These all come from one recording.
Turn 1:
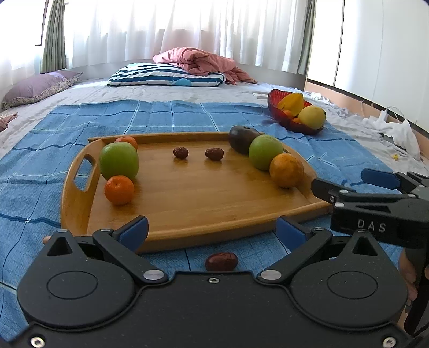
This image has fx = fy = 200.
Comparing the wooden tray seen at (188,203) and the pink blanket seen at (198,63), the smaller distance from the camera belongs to the wooden tray.
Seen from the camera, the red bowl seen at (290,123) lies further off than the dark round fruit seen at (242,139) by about 19.8 cm.
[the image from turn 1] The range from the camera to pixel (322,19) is 119.4 cm.
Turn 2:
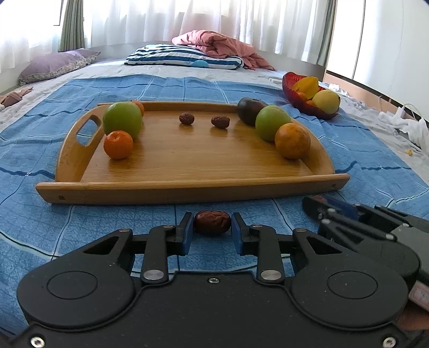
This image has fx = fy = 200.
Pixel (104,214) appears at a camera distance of 16.4 cm.
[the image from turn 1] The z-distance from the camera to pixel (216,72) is 113.0 cm.
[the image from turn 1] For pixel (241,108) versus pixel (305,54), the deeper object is pixel (305,54).
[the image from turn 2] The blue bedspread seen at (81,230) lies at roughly 14.3 cm from the camera.
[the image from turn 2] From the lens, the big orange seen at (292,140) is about 25.4 cm away.
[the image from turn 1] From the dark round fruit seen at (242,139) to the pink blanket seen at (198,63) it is 92.3 cm.
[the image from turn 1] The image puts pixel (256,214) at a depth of 24.2 cm.
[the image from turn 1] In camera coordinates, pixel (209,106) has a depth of 64.6 cm.
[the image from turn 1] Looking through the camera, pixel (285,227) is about 11.6 cm away.
